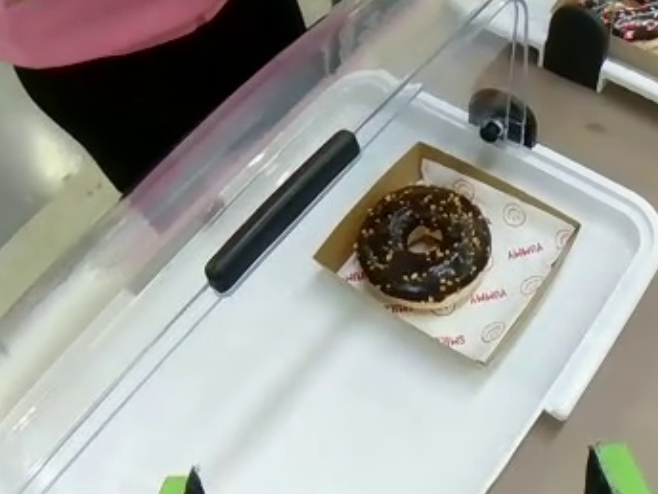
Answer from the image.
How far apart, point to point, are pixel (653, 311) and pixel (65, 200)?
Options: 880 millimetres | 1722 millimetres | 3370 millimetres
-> 1722 millimetres
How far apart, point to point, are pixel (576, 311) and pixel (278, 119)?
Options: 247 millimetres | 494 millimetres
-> 247 millimetres
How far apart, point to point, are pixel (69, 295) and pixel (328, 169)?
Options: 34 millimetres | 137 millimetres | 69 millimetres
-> 137 millimetres
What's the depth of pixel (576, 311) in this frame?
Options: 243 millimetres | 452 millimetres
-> 452 millimetres
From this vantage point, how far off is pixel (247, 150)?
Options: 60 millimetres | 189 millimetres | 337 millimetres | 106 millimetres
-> 337 millimetres
